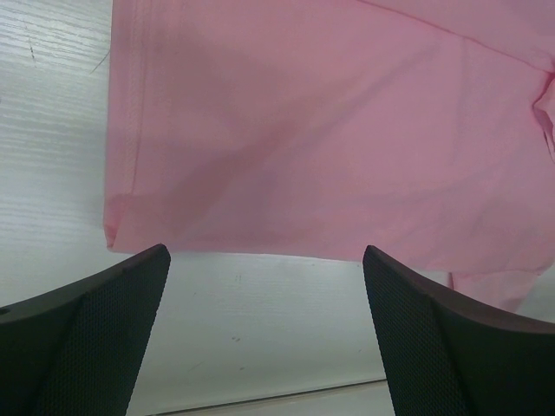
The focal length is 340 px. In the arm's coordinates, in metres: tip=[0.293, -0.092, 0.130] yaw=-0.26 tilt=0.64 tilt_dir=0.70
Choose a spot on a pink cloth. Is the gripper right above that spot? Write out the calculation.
Pink cloth: at (307, 127)
Going straight down, the gripper lands at: (207, 180)
Error right in the picture ≈ 0.080 m
Error up in the picture ≈ 0.035 m
Picture right, in the arm's axes = (cos(yaw), sin(yaw)) = (cos(-0.26), sin(-0.26)) = (0.966, -0.257)
Picture up, in the arm's axes = (-sin(yaw), cos(yaw)) = (0.257, 0.966)
Move = error right × picture right + error up × picture up = 0.080 × (0.966, -0.257) + 0.035 × (0.257, 0.966) = (0.086, 0.013) m
Goal = tip + move = (0.293, -0.092) + (0.086, 0.013) = (0.379, -0.079) m
Length of the move = √(0.086² + 0.013²) = 0.087 m
Lined up (within 0.02 m)? 0.087 ≥ 0.02, so no
